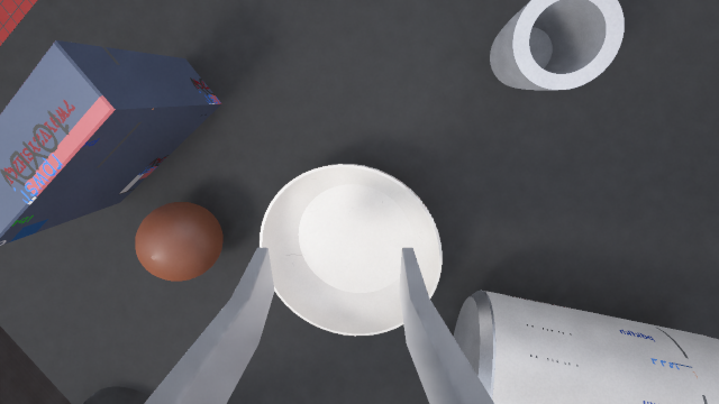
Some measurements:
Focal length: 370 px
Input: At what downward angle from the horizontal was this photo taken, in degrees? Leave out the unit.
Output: 71
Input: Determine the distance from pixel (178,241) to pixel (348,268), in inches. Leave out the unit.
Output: 3.5
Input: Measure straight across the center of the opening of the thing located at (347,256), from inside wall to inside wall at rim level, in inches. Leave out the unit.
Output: 3.5
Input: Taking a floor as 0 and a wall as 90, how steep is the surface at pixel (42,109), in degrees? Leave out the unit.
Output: 0
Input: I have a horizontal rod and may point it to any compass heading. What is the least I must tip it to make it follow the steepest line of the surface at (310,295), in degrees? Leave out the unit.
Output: 50
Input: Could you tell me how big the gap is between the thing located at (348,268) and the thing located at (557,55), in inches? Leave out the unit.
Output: 2.4
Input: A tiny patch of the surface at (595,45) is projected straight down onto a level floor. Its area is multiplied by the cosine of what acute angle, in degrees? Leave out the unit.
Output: 89
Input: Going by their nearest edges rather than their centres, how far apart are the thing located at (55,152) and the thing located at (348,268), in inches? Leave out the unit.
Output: 2.2
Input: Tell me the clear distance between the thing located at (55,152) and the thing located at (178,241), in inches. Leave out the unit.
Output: 0.9
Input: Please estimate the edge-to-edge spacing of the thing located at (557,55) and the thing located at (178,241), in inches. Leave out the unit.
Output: 6.2
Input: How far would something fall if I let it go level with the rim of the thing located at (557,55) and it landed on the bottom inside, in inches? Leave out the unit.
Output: 1.9
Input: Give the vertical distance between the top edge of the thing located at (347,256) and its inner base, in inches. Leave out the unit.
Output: 0.8
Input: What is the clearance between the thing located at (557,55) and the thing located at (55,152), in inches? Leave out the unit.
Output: 5.3
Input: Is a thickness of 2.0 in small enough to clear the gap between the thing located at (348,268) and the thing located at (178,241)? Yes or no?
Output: no
